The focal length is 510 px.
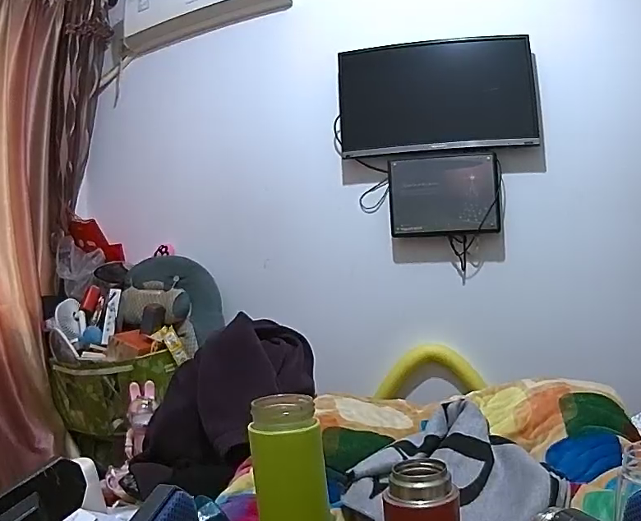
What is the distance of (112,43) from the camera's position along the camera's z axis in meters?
2.388

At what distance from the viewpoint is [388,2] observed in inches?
75.15

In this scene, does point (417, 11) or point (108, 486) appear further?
point (417, 11)

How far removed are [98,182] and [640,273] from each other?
2483mm

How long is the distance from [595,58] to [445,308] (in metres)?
1.159

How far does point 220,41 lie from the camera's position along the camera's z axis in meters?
2.177

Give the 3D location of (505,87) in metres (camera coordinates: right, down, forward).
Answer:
(0.647, -0.660, 1.711)

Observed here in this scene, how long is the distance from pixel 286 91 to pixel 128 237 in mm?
1003

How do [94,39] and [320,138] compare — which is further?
[94,39]

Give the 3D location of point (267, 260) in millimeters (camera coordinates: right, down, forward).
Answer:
(-220, -5, 2109)

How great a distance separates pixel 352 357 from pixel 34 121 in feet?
6.010

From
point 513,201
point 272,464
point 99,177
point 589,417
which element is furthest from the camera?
point 99,177

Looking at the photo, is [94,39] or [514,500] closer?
[514,500]

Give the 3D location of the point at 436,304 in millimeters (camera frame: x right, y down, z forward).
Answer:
(438, 163, 1881)

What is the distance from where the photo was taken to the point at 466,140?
1764 millimetres

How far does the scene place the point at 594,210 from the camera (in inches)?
65.62

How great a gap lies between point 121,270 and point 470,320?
1.533 m

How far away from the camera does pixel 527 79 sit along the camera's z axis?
1.683m

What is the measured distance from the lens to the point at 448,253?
1.861m

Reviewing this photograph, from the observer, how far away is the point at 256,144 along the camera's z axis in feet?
6.930

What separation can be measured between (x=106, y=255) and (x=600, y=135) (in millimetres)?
2151

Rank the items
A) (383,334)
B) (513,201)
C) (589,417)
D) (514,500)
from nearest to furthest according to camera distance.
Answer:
(514,500) → (589,417) → (513,201) → (383,334)

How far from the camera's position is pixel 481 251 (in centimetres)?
181.7
